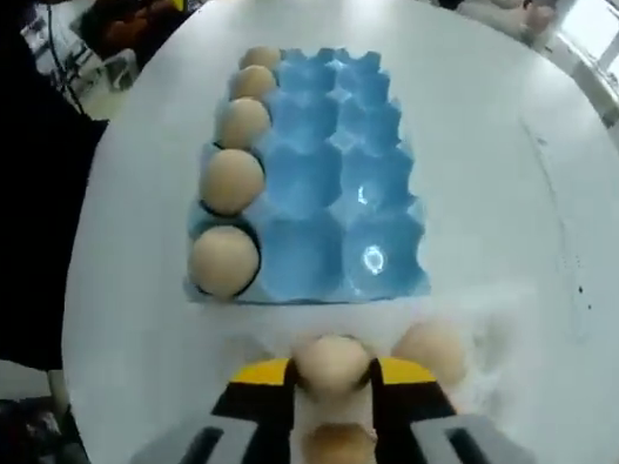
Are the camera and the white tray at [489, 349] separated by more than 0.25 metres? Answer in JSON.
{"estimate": false}
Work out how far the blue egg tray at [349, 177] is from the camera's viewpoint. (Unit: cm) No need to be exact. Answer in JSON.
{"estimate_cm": 15}
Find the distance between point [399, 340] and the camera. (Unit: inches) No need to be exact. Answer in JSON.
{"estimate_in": 5}
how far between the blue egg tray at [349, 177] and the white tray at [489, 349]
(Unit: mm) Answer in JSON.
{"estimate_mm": 143}
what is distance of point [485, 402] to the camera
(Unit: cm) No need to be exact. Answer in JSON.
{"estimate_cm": 10}
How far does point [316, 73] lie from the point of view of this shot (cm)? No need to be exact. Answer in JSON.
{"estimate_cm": 19}
